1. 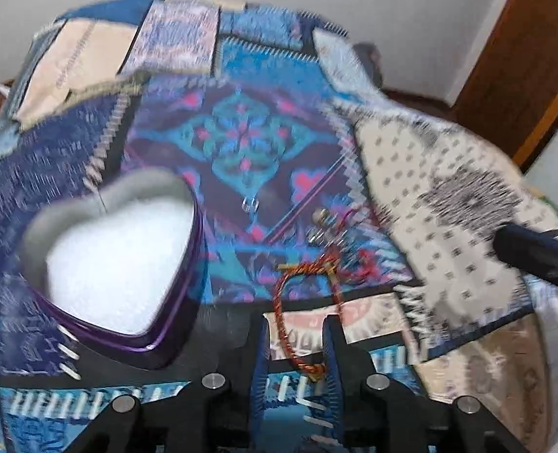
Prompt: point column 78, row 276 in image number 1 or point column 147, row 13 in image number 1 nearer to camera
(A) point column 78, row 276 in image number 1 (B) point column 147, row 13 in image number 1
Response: A

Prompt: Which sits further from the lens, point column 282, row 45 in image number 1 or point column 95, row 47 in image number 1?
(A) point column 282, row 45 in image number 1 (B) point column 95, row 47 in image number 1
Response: A

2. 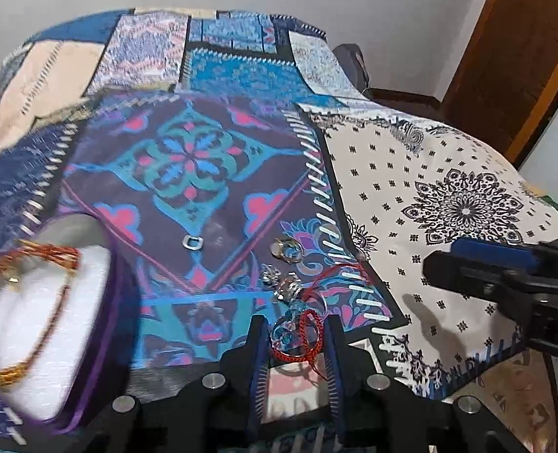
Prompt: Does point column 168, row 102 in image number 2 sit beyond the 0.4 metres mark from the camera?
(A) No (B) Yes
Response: A

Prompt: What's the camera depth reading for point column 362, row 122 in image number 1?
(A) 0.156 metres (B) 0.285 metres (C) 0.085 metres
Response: B

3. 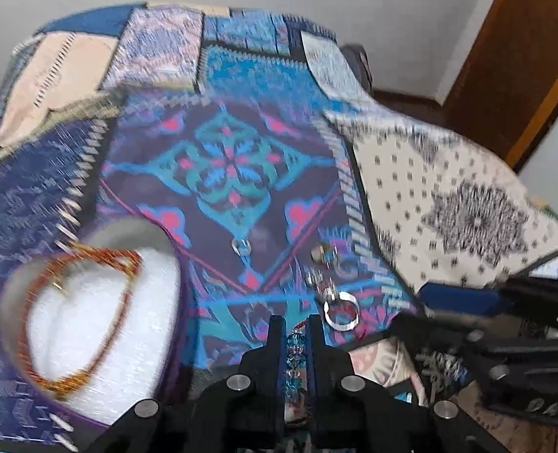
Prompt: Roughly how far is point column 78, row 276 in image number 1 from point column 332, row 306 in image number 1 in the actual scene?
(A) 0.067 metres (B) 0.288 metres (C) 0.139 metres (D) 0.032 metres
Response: C

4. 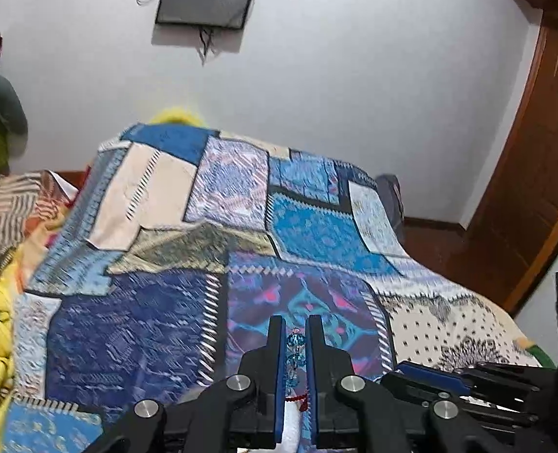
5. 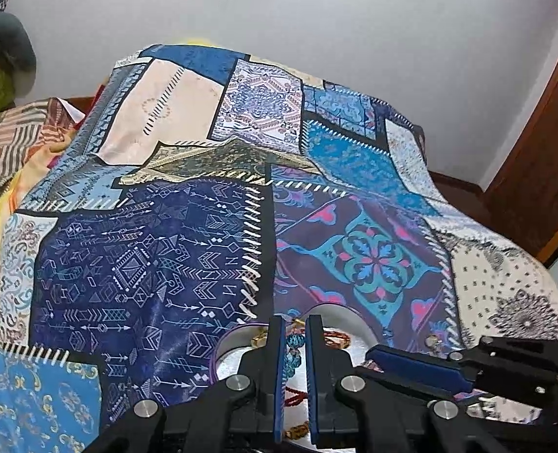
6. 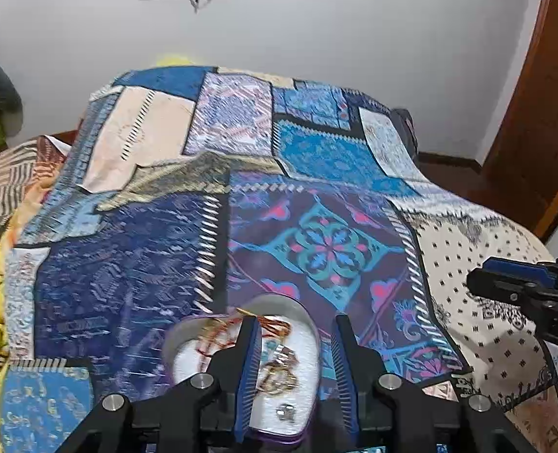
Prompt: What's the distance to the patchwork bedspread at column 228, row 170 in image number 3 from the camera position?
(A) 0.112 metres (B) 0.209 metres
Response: B

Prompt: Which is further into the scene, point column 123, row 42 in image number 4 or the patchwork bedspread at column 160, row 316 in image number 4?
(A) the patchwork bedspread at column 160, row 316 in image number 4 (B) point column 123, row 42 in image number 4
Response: B

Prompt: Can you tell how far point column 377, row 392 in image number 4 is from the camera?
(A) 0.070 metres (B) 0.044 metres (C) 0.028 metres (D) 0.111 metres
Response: A

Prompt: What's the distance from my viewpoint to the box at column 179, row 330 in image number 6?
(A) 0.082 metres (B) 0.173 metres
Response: B

